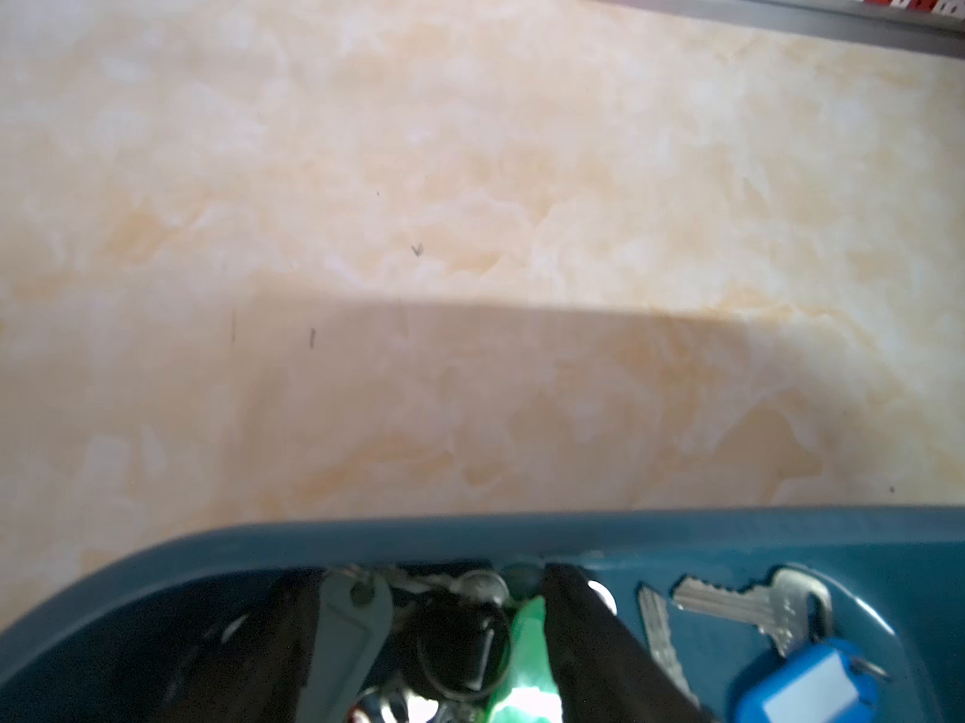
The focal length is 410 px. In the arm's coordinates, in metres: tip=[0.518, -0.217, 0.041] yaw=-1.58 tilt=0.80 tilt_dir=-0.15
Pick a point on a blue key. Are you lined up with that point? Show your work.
Blue key: pixel (822, 688)
Spot straight below the gripper: (419, 574)
Error right in the picture ~ 0.120 m
Error up in the picture ~ -0.032 m
Picture right, in the arm's axes = (cos(yaw), sin(yaw)) = (cos(-1.58), sin(-1.58)) = (-0.009, -1.000)
Picture up, in the arm's axes = (-sin(yaw), cos(yaw)) = (1.000, -0.009)
Move = error right * picture right + error up * picture up = 0.120 * (-0.009, -1.000) + (-0.032) * (1.000, -0.009) = (-0.033, -0.120) m
Goal = tip + move = (0.518, -0.217) + (-0.033, -0.120) = (0.485, -0.337) m
Length of the move = sqrt((-0.033)**2 + (-0.120)**2) = 0.124 m
Lined up (within 0.02 m)? 0.124 >= 0.02, so no
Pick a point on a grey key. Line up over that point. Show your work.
Grey key: pixel (774, 606)
Spot straight below the gripper: (419, 574)
Error right in the picture ~ 0.113 m
Error up in the picture ~ -0.012 m
Picture right, in the arm's axes = (cos(yaw), sin(yaw)) = (cos(-1.58), sin(-1.58)) = (-0.009, -1.000)
Picture up, in the arm's axes = (-sin(yaw), cos(yaw)) = (1.000, -0.009)
Move = error right * picture right + error up * picture up = 0.113 * (-0.009, -1.000) + (-0.012) * (1.000, -0.009) = (-0.013, -0.113) m
Goal = tip + move = (0.518, -0.217) + (-0.013, -0.113) = (0.505, -0.330) m
Length of the move = sqrt((-0.013)**2 + (-0.113)**2) = 0.114 m
Lined up to begin with (within 0.02 m)? 0.114 >= 0.02, so no
